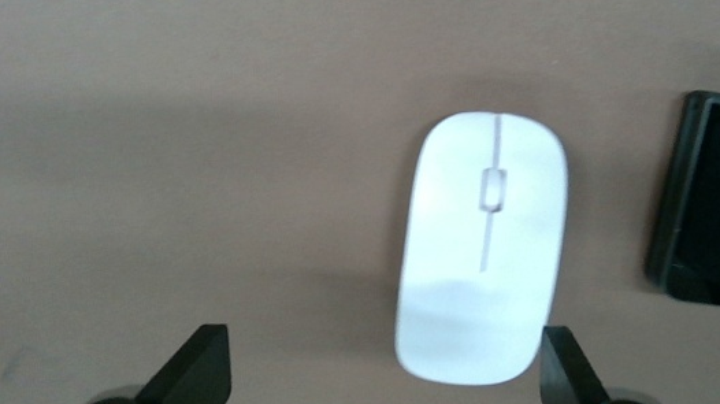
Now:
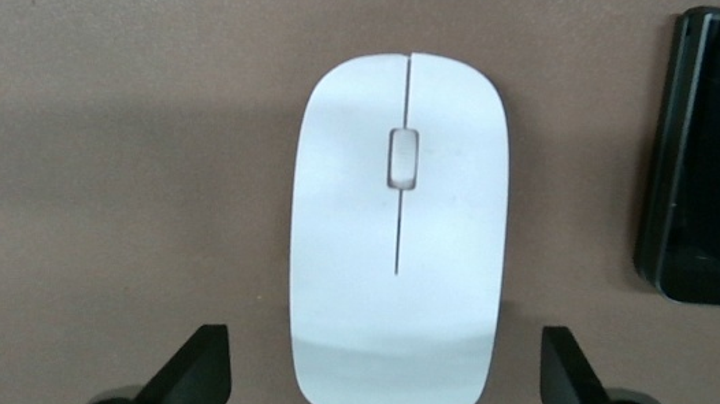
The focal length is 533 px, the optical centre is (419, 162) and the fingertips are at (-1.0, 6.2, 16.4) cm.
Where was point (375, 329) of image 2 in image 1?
[460, 311]
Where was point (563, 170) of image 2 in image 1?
[598, 200]
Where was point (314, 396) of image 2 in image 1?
[406, 360]
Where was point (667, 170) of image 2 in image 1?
[673, 205]
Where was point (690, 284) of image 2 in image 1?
[686, 287]
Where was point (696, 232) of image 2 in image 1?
[691, 250]
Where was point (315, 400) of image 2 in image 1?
[407, 363]
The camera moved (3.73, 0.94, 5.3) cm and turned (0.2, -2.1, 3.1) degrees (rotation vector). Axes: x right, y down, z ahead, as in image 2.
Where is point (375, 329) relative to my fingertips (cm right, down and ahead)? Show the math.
Match in image 1: (460, 311)
Lens distortion: small
Without the rotation = (460, 311) rotated by (-0.2, 2.1, -3.1) degrees = (488, 311)
Parallax in x = 488 − 375 = 113 px
Pixels from centre = 488 − 419 = 69 px
Depth = (focal length × move right − pixels from centre × move ahead) / parallax = (533 × 3.73 − 69 × 5.3) / 113 = (1988.09 − 365.7) / 113 = 1622.39 / 113 = 14.4 cm
Right of the camera = (x − centre x) × depth / focal length = (375 − 419) × 14.4 / 533 = -1.2 cm
Down from the camera = (y − centre y) × depth / focal length = (329 − 162) × 14.4 / 533 = 4.5 cm
Offset = (right, down, depth) − fingertips = (-1.2, 4.5, 14.4) − (-1.0, 6.2, 16.4) = (-0.2, -1.7, -2.0) cm
Between the fingers? no
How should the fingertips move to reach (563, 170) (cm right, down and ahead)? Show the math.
Match in image 1: (598, 200)
Lens distortion: small
Without the rotation = (598, 200) rotated by (-0.2, 2.1, -3.1) degrees = (622, 192)
Parallax in x = 622 − 563 = 59 px
Pixels from centre = 622 − 419 = 203 px
Depth = (focal length × move right − pixels from centre × move ahead) / parallax = (533 × 3.73 − 203 × 5.3) / 59 = (1988.09 − 1075.9) / 59 = 912.19 / 59 = 15.5 cm
Right of the camera = (x − centre x) × depth / focal length = (563 − 419) × 15.5 / 533 = 4.2 cm
Down from the camera = (y − centre y) × depth / focal length = (170 − 162) × 15.5 / 533 = 0.2 cm
Offset = (right, down, depth) − fingertips = (4.2, 0.2, 15.5) − (-1.0, 6.2, 16.4) = (5.2, -6.0, -0.9) cm
Between the fingers? no
